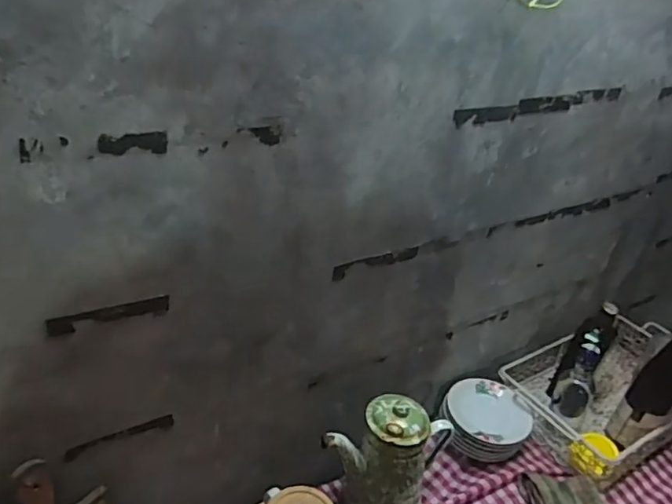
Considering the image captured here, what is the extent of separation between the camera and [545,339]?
1.209m

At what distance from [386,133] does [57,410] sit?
49.0 cm

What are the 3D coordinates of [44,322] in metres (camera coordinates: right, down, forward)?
(-0.287, 0.069, 0.547)

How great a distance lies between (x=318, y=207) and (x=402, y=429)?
1.201 feet

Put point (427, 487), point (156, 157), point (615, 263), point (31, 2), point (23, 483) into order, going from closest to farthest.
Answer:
point (31, 2) → point (156, 157) → point (23, 483) → point (427, 487) → point (615, 263)

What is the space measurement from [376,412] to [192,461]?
27.2cm

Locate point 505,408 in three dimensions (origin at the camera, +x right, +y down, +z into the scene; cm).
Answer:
(31.0, 28.6, 101.7)

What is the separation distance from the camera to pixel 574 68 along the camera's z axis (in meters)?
0.811

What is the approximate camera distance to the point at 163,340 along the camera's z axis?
644 mm

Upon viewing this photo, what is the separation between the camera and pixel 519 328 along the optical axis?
3.764ft

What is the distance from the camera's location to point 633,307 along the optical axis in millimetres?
1404

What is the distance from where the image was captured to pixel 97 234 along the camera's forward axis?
53.3 centimetres

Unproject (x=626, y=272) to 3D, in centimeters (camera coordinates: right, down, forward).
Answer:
(67.7, 4.7, 129.5)

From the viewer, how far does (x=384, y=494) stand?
85.9cm

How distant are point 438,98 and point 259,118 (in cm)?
24.6

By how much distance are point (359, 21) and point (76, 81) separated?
282mm

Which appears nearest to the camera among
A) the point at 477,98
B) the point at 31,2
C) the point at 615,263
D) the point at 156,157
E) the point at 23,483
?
the point at 31,2

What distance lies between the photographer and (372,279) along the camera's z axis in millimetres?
797

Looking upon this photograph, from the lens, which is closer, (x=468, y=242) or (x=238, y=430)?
(x=238, y=430)

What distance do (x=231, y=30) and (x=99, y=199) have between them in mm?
199

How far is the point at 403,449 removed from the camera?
0.811 metres

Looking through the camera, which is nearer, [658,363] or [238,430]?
[238,430]

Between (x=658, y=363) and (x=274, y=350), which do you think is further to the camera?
(x=658, y=363)
